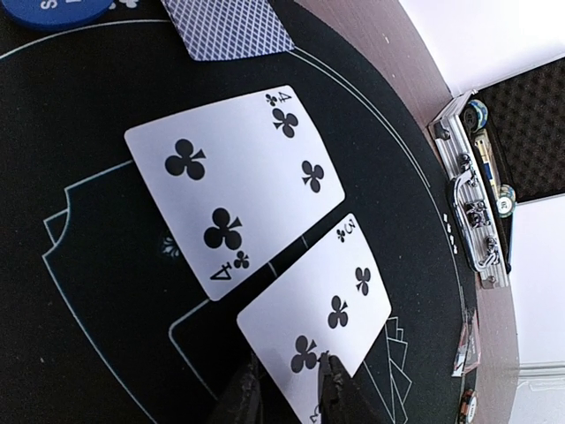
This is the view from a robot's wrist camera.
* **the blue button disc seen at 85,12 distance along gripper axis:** 3.3 centimeters
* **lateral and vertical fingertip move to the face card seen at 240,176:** 1.9 centimeters left, then 5.5 centimeters up
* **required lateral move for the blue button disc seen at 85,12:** left
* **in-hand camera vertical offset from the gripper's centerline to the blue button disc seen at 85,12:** 12.2 centimeters up
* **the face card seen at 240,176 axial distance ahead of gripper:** 4.2 centimeters
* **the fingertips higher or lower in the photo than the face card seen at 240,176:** lower
